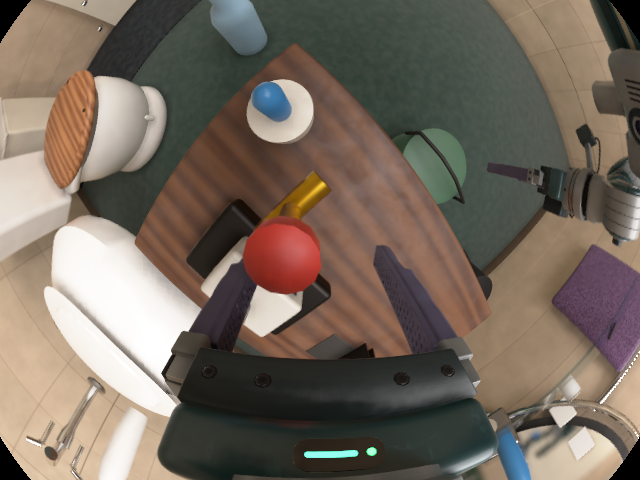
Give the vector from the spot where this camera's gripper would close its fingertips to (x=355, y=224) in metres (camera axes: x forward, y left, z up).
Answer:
(0.126, -0.046, 0.030)

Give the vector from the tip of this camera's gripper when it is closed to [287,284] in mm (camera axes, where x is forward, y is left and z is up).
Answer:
(-87, 13, -6)

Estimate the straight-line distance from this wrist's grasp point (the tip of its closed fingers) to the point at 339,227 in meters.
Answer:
0.13

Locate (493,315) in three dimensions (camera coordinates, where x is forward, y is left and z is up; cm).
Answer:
(103.9, -105.3, -45.8)

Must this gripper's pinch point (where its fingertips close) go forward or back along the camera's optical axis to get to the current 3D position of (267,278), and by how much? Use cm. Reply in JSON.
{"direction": "back", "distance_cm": 8.9}

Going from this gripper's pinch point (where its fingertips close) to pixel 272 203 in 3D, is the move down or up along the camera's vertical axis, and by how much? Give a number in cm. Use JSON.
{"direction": "up", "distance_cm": 5.6}

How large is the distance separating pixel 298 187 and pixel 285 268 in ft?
0.35

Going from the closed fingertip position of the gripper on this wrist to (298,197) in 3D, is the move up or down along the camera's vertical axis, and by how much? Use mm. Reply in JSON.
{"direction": "up", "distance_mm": 42}

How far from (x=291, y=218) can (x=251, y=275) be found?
0.03 meters

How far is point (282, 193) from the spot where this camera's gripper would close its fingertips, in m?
0.14

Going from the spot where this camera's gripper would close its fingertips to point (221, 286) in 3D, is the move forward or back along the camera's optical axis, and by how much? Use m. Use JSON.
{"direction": "back", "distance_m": 0.064}

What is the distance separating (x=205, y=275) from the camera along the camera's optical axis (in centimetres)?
28.0

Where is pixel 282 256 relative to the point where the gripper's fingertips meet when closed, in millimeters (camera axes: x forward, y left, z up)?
(-93, 13, 4)

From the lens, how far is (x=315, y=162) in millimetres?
263

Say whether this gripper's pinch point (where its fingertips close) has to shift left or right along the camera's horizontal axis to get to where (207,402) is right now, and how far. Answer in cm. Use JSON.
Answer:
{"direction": "left", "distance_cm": 2.8}

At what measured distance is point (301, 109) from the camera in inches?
8.04

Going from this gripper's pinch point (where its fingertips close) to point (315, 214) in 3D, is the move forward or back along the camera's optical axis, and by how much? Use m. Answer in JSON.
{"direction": "forward", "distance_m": 0.120}

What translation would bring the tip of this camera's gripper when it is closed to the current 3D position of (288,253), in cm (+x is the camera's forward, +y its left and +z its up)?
(-9.2, 1.2, 0.5)

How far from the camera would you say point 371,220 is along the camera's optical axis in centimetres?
29.2
